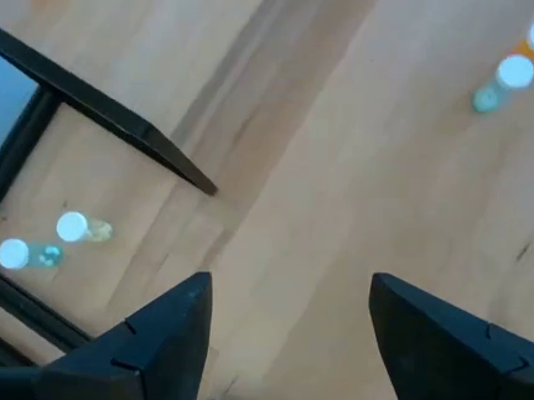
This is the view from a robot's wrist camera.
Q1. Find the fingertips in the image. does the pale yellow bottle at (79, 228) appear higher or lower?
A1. Higher.

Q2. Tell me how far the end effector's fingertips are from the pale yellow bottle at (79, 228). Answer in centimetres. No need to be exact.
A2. 29 cm.

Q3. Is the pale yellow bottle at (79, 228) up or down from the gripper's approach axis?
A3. Down.

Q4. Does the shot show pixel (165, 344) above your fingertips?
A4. No.

